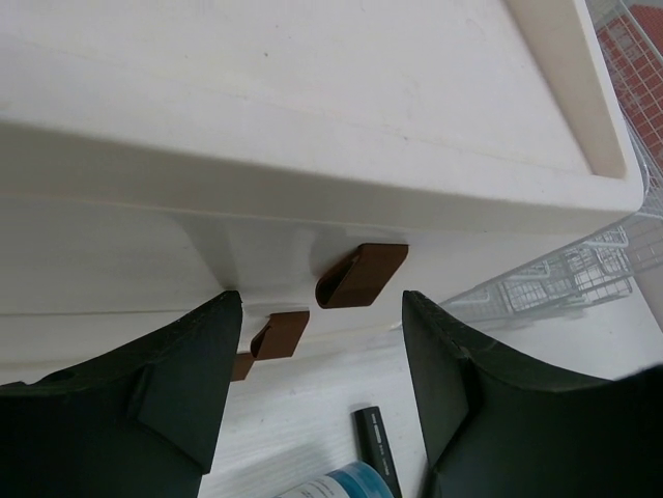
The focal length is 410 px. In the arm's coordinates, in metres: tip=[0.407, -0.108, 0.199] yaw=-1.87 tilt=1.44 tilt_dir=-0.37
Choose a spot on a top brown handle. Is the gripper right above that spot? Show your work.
Top brown handle: pixel (355, 280)
Where the gripper would land: (318, 298)
Error right in the image ~ 0.007 m
Error up in the image ~ 0.003 m
Image right, in the arm's axes = (cos(yaw), sin(yaw)) = (cos(-1.87), sin(-1.87)) = (-0.295, -0.956)
Image up, in the arm's axes = (-sin(yaw), cos(yaw)) = (0.956, -0.295)
Move = error right * image right + error up * image up = 0.007 * (-0.295, -0.956) + 0.003 * (0.956, -0.295) = (0.001, -0.008) m
New position = tip + move = (0.407, -0.108) + (0.001, -0.008) = (0.408, -0.116) m
Length of the move = sqrt(0.001**2 + (-0.008)**2) = 0.008 m
Lined up (within 0.02 m)? 0.008 < 0.02, so yes
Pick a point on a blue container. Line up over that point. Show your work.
Blue container: pixel (353, 481)
Where the gripper would land: (318, 298)
Error right in the image ~ 0.101 m
Error up in the image ~ -0.057 m
Image right, in the arm's axes = (cos(yaw), sin(yaw)) = (cos(-1.87), sin(-1.87)) = (-0.295, -0.956)
Image up, in the arm's axes = (-sin(yaw), cos(yaw)) = (0.956, -0.295)
Move = error right * image right + error up * image up = 0.101 * (-0.295, -0.956) + (-0.057) * (0.956, -0.295) = (-0.084, -0.080) m
New position = tip + move = (0.407, -0.108) + (-0.084, -0.080) = (0.323, -0.188) m
Length of the move = sqrt((-0.084)**2 + (-0.080)**2) = 0.116 m
Lined up before moving (within 0.02 m)? 0.116 >= 0.02, so no
